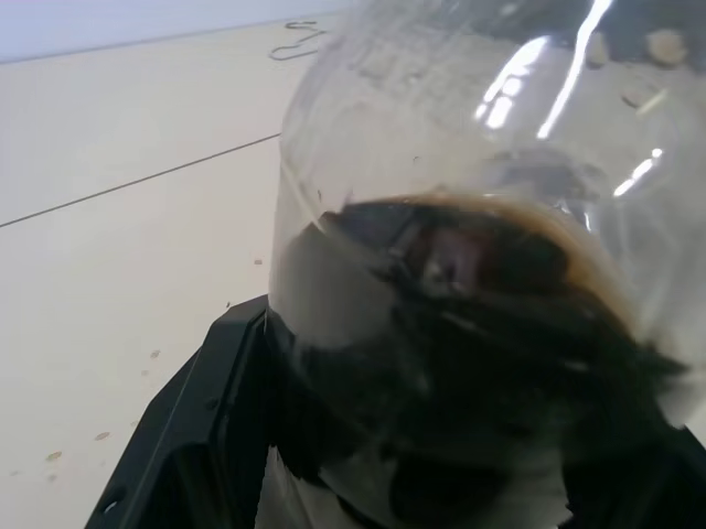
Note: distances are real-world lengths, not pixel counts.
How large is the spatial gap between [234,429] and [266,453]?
0.014 metres

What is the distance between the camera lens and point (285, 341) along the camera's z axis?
7.6 centimetres

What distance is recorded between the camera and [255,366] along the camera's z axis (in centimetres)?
7.2

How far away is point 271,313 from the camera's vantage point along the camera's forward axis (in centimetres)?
8.1

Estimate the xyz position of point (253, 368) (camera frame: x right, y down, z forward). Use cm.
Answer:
(-1.6, 1.7, 7.1)

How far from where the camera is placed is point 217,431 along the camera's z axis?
0.062 m

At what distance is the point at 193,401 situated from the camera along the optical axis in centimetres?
6.5

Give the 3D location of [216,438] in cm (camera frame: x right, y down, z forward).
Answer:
(-2.0, 2.5, 6.2)

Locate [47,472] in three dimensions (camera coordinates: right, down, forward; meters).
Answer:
(-0.090, 0.061, 0.126)

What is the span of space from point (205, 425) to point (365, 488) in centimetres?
2.7

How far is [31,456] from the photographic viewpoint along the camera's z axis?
0.425 ft

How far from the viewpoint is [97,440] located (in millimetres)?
133

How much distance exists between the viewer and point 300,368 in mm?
72

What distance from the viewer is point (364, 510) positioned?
0.233ft
